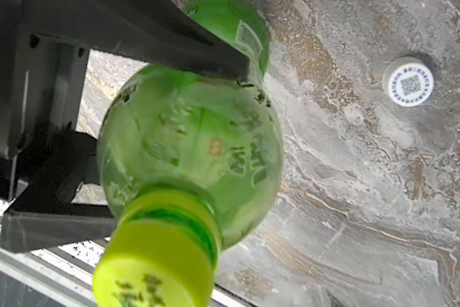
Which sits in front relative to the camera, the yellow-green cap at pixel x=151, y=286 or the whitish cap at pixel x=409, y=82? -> the yellow-green cap
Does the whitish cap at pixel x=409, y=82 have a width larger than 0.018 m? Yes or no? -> yes
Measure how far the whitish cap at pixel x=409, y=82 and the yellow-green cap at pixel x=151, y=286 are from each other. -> roughly 10.0 in
